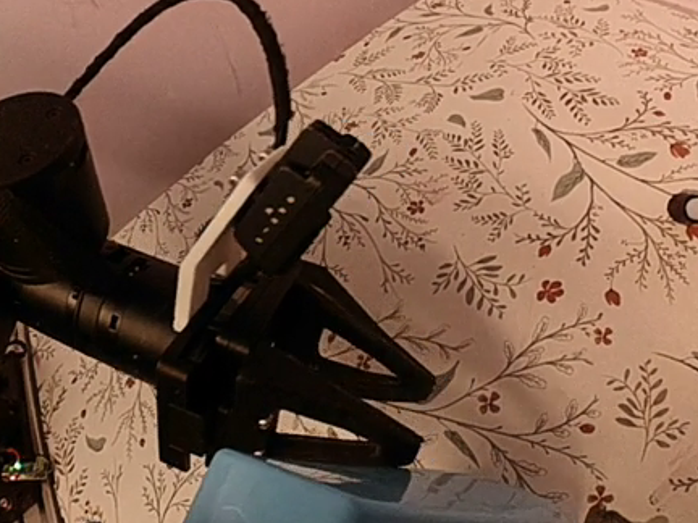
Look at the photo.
The surface at [351, 457]: less than 0.5 metres from camera? Write 1 for yes and 0 for no.
1

How far does the camera sit from the surface at [37, 396] in meters?
about 0.463 metres

For this image, is the surface at [41, 41] less than 1 metre away from the camera? Write 1 for yes and 0 for no.
1

I need the actual distance from the surface at [37, 396] to the surface at [391, 150], not the on-screen one. I need it in meters.
about 0.404 metres

Can you estimate how far the surface at [319, 29] is from the surface at [41, 41] in meters?
about 0.338 metres

